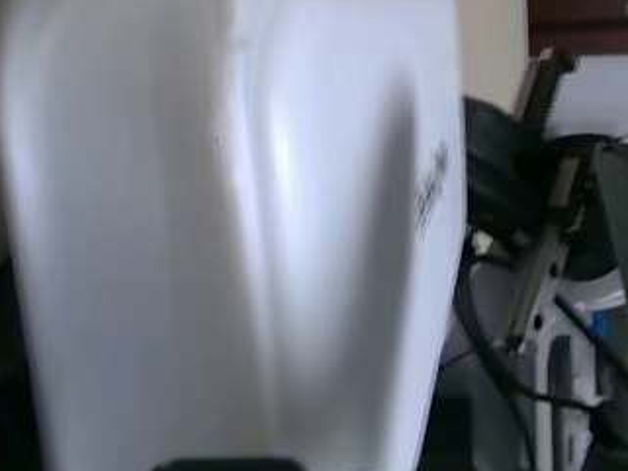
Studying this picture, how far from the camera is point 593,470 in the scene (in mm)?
66

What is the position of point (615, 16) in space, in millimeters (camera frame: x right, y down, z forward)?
(772, -560, 1908)

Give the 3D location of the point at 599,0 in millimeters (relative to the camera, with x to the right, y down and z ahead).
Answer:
(735, -602, 1913)

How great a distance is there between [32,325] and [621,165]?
8.3 centimetres

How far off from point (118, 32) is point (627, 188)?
7.5 centimetres

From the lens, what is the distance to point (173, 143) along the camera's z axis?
0.271ft

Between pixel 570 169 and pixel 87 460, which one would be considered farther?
pixel 570 169

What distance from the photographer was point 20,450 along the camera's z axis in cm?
8.6

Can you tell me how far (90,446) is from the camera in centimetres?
8.6

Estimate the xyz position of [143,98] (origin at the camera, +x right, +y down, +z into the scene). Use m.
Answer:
(-0.018, -0.015, 0.082)

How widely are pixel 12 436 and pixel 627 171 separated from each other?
8.8 cm

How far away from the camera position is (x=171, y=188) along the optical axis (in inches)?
3.28

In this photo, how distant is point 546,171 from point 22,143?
0.26 meters

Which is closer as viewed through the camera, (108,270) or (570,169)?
(108,270)

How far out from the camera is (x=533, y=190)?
302 mm

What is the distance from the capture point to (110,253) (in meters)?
0.08

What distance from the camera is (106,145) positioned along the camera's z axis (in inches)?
3.22

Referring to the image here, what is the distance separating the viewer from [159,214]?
8.3cm

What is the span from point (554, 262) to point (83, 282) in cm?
23.9
